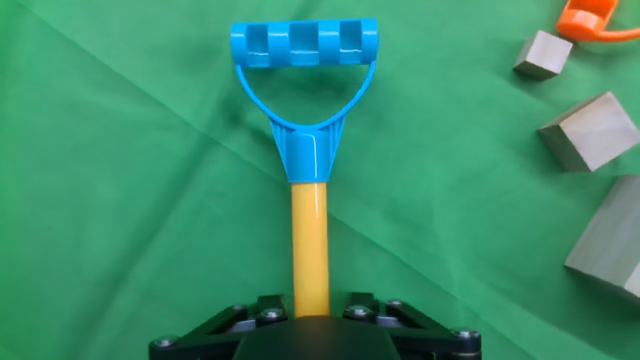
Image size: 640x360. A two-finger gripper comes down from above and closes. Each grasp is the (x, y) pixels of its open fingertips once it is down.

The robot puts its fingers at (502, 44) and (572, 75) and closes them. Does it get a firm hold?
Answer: Yes

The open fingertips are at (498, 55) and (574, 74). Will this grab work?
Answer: Yes

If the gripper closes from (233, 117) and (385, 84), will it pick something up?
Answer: Yes

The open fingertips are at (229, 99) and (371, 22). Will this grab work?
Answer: Yes

